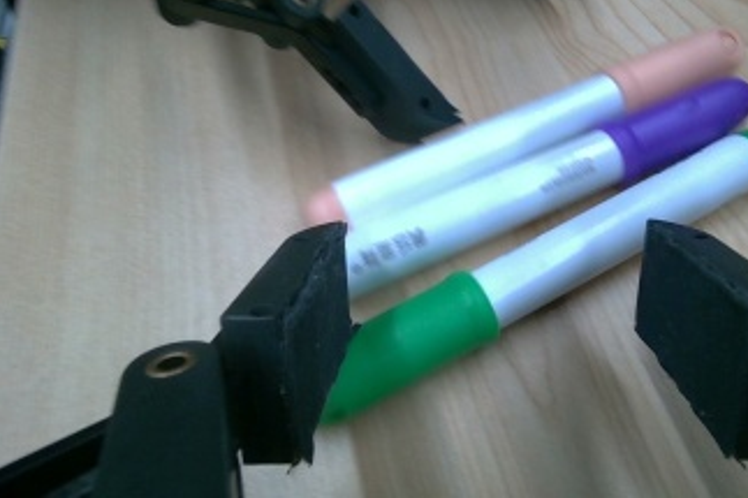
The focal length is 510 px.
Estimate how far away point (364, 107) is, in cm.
12.7
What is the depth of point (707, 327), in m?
0.074
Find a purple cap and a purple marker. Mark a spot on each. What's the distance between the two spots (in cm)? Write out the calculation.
Purple cap: pixel (682, 123), depth ≈ 13.0 cm
Purple marker: pixel (610, 156), depth ≈ 12.5 cm
Difference in the image plane ≈ 2.2 cm
Depth difference = 13.0 - 12.5 = 0.5 cm
Total distance = sqrt(difference in the image plane^2 + depth difference^2) = sqrt(2.2^2 + 0.5^2) = 2.3 cm
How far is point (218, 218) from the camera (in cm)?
13.6
